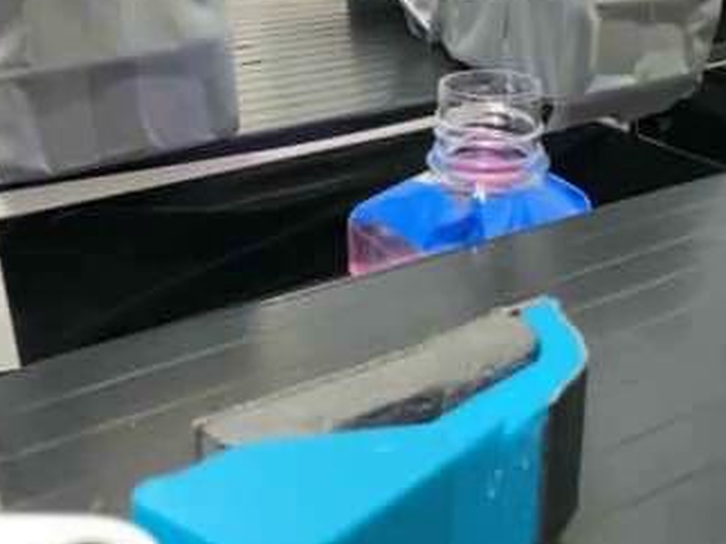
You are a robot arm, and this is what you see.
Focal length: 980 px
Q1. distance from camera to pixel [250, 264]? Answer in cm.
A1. approx. 61.5 cm

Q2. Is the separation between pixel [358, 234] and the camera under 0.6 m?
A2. yes

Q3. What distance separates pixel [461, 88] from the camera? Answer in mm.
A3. approx. 318 mm

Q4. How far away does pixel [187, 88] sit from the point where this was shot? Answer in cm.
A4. approx. 34.6 cm

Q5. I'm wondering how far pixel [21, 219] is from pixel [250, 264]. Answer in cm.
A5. approx. 27.6 cm

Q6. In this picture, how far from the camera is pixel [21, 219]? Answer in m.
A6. approx. 0.343 m

